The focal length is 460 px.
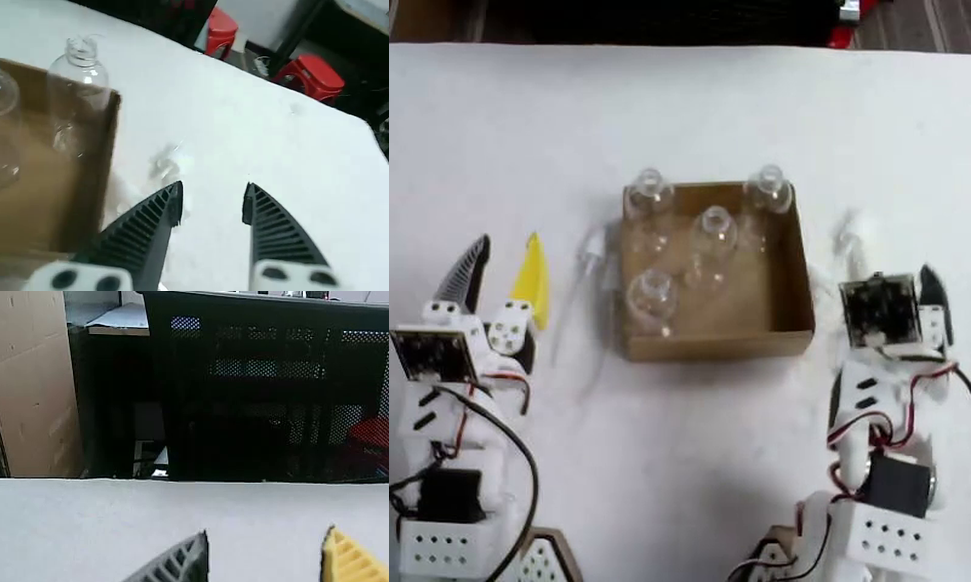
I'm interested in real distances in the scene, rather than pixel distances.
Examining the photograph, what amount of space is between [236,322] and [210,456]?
229 millimetres

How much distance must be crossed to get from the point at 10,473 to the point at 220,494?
729 millimetres

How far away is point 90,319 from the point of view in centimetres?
161.6

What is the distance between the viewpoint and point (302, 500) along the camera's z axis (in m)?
0.446

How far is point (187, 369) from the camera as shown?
0.592 m

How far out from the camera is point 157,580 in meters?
0.098

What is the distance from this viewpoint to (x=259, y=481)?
683mm

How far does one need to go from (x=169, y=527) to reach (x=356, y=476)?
36.0cm

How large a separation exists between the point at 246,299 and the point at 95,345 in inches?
47.34

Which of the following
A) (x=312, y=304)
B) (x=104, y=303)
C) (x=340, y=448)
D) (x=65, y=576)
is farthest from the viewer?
(x=104, y=303)

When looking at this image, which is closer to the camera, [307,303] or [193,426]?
[307,303]

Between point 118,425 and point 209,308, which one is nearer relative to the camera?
point 209,308

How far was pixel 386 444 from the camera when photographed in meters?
0.622

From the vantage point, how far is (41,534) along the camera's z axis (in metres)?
0.406

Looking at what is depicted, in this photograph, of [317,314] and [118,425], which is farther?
[118,425]

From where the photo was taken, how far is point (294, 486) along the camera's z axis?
0.475m

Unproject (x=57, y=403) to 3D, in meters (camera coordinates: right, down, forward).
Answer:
(-0.366, -0.089, 1.295)

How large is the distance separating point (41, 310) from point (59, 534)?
3.074 feet

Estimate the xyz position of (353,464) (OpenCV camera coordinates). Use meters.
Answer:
(0.229, 0.041, 0.647)

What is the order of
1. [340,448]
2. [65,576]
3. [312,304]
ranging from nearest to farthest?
[65,576]
[312,304]
[340,448]

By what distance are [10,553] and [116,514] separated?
0.296ft

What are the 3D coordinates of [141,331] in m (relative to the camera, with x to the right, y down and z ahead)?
(-0.169, -0.338, 1.523)

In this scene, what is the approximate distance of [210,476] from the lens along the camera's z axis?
2.291 ft
